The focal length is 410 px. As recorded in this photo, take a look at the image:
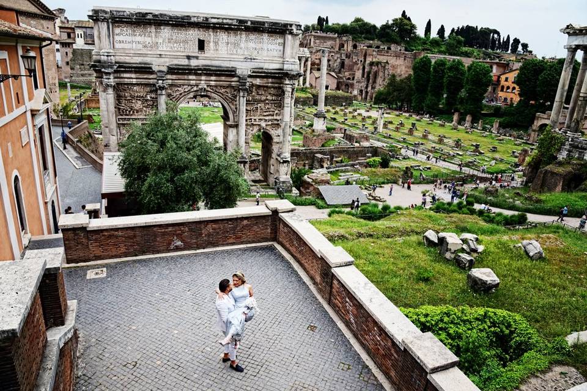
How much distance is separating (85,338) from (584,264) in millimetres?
15161

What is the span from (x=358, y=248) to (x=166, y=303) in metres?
7.76

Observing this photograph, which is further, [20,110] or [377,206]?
[377,206]

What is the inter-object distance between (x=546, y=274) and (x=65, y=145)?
32.4 meters

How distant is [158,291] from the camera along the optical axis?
26.2 ft

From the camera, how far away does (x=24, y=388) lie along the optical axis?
13.0ft

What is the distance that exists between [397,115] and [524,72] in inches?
832

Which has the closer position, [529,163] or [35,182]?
[35,182]

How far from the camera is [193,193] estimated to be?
14.9 metres

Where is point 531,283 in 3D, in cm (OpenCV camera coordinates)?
(711, 264, 1223)

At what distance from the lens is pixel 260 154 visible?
37.6 metres

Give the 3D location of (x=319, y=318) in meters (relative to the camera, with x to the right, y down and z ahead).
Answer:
(0.47, 2.24, 7.44)

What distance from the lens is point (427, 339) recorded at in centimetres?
554

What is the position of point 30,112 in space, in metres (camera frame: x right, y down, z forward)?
(-8.39, -2.67, 13.06)

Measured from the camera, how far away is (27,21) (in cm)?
2655

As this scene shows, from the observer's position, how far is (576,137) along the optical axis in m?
32.0

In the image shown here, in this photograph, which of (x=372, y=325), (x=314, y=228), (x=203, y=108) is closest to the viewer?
(x=372, y=325)

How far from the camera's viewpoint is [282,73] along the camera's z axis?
2509cm

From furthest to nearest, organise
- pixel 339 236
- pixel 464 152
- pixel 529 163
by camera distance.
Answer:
pixel 464 152 > pixel 529 163 > pixel 339 236

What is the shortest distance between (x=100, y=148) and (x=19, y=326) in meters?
38.4

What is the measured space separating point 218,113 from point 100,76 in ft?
147

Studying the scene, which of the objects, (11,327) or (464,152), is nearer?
(11,327)

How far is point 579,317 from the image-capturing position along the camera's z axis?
10508 millimetres
